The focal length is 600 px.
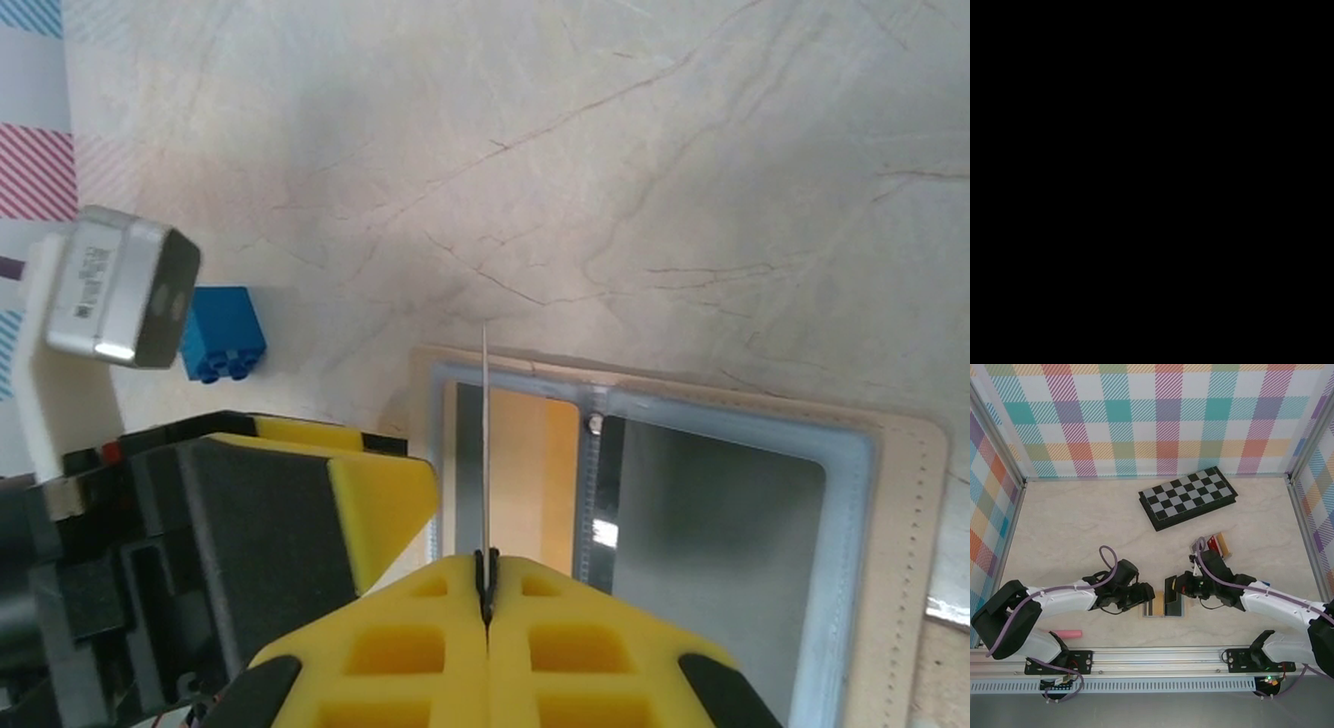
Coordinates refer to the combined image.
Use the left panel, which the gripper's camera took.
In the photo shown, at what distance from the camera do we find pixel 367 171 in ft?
0.778

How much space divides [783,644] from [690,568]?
0.084ft

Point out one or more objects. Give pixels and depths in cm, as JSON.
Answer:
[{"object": "small blue block", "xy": [221, 335], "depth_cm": 29.9}]

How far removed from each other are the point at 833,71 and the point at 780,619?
120 mm

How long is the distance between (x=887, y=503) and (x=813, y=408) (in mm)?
24

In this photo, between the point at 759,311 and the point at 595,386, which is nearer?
the point at 759,311

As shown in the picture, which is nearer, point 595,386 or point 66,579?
point 66,579

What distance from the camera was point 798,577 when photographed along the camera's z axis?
13.3cm

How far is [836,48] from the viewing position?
12.2 centimetres

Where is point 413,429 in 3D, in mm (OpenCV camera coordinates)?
(-25, 25, 232)

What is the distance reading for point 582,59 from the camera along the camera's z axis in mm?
164

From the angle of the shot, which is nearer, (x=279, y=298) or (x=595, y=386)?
(x=595, y=386)

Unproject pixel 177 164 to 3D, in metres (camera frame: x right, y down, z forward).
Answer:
(-0.191, -0.128, 0.375)

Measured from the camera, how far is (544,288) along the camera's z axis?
0.596 ft

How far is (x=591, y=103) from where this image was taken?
0.163 m

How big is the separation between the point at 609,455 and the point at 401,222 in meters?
0.119

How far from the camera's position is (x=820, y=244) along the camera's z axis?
0.128 m

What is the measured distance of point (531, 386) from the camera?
186 millimetres
